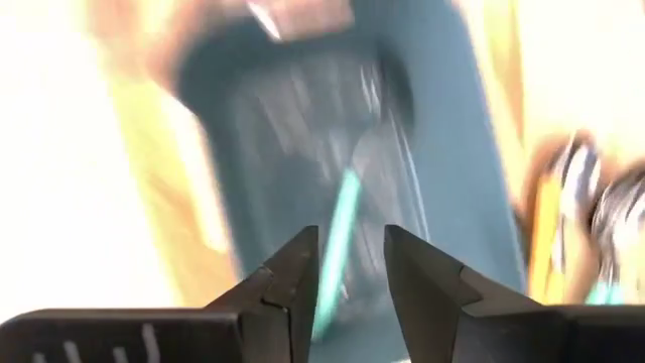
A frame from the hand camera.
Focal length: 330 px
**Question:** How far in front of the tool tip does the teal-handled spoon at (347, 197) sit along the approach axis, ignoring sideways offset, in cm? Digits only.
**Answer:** 11.5

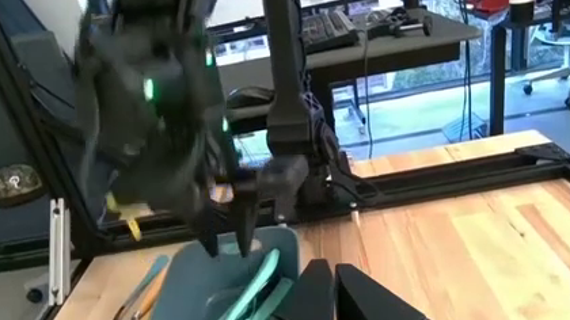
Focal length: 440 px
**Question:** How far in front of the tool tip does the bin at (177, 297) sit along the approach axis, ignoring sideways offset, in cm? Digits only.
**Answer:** 30.6

